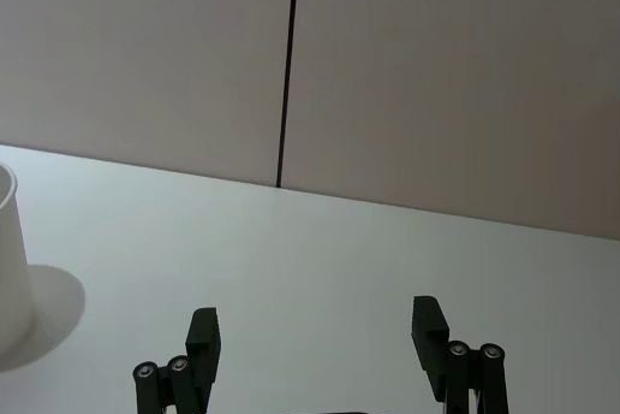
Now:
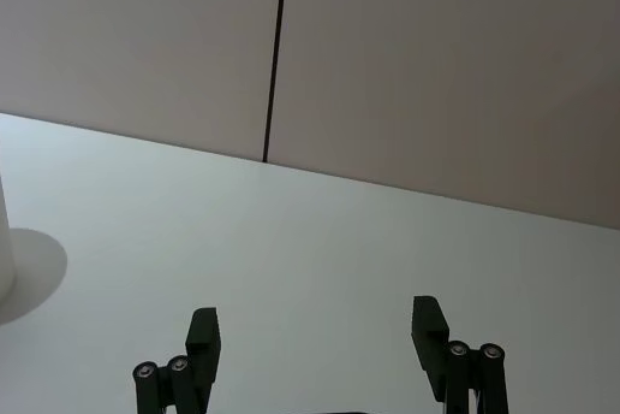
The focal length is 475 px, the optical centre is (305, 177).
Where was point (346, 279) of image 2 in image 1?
[366, 306]
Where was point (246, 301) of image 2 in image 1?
[265, 332]
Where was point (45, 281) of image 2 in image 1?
[63, 318]
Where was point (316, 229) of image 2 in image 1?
[333, 254]
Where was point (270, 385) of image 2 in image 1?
out of view
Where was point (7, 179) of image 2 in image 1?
[25, 215]
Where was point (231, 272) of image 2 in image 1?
[249, 303]
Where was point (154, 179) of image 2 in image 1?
[169, 209]
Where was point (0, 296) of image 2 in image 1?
[20, 335]
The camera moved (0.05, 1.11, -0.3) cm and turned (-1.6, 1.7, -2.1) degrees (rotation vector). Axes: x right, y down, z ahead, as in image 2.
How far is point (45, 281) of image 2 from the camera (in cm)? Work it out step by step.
Match in image 1: (63, 318)
Lens distortion: small
Without the rotation = (63, 318) rotated by (1.6, -1.7, 2.1) degrees = (42, 297)
Disparity in y = 297 - 281 = 16 px
Pixels from centre = 297 - 177 = 120 px
Depth = (focal length × move down - pixels from centre × move ahead) / disparity = (475 × 1.11 - 120 × (-0.3)) / 16 = (527.25 - (-36)) / 16 = 563.25 / 16 = 35.2 cm
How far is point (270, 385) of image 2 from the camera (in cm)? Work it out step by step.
Match in image 1: out of view, so can't triangulate
Depth ≈ 31.2 cm
